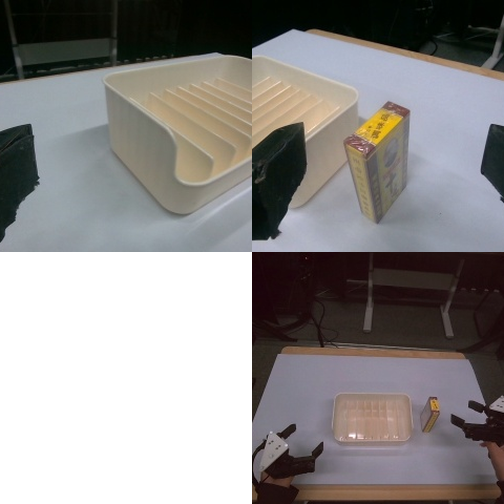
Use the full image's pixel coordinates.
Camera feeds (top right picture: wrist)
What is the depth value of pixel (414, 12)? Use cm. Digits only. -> 156.0
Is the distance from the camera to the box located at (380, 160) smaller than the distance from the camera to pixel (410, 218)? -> yes
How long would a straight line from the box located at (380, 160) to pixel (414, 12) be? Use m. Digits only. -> 1.613
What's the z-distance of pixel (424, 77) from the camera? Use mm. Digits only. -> 445
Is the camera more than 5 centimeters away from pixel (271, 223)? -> yes
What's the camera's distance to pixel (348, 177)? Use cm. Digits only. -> 29.1
